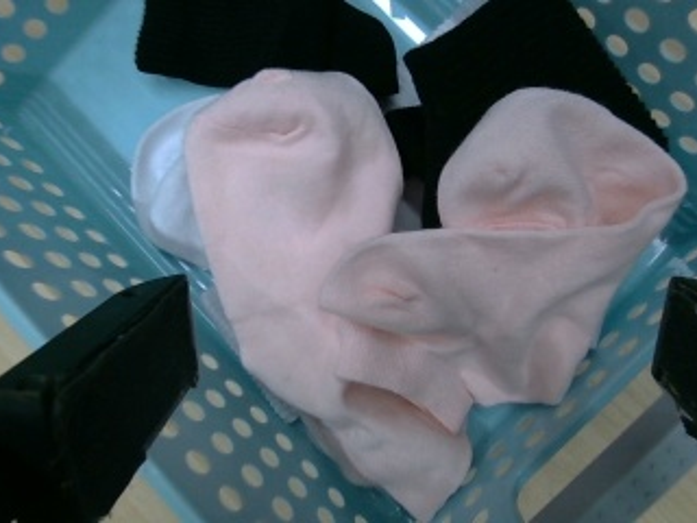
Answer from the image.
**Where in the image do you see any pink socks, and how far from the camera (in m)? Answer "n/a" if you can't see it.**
(412, 295), 0.156 m

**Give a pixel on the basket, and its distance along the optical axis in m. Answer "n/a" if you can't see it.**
(20, 229), 0.177 m

